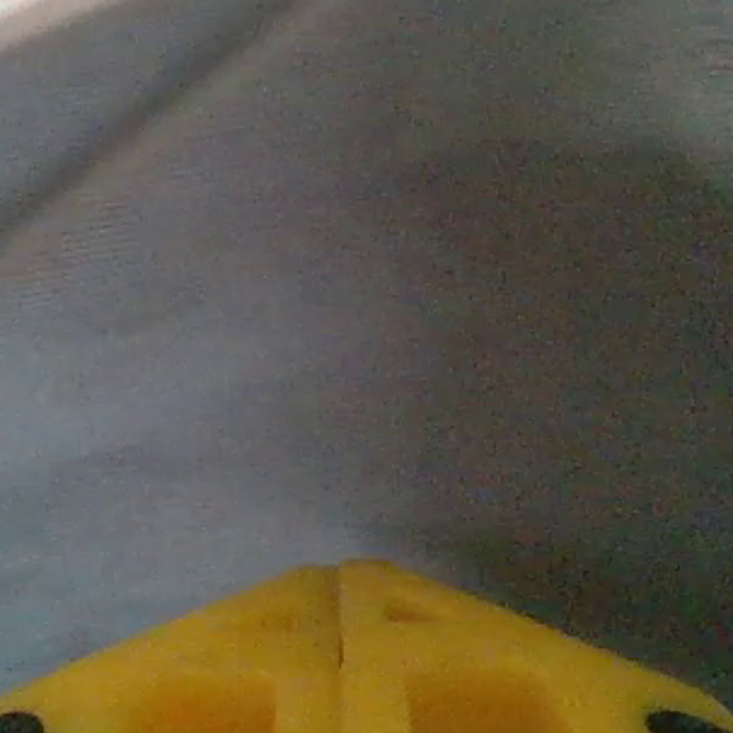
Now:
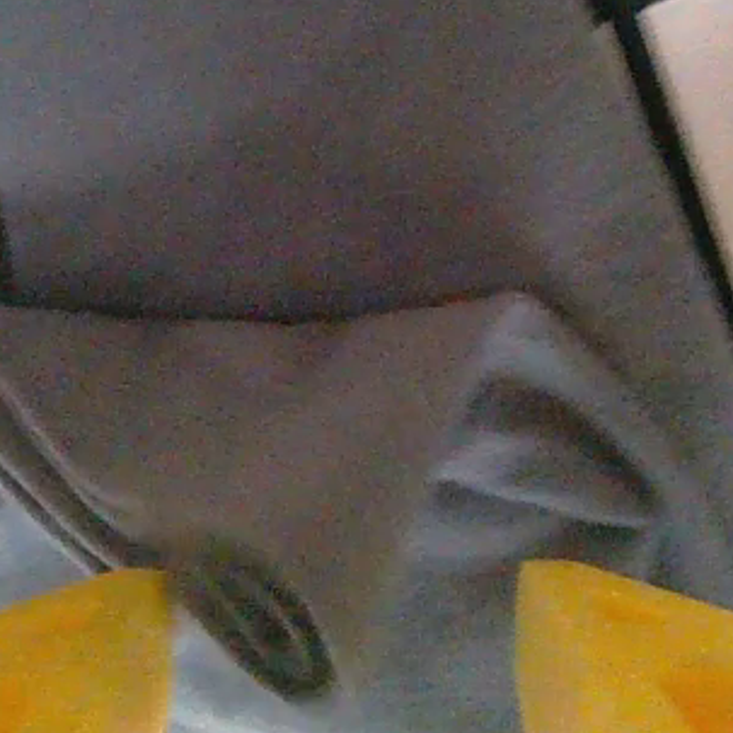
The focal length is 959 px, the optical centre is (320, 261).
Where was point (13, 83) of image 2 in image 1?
out of view
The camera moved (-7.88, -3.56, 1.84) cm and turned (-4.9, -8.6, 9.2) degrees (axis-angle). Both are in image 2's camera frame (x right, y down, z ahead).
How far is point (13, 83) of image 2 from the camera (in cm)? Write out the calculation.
Match in image 1: out of view, so can't triangulate
Estimated depth ≈ 15.5 cm
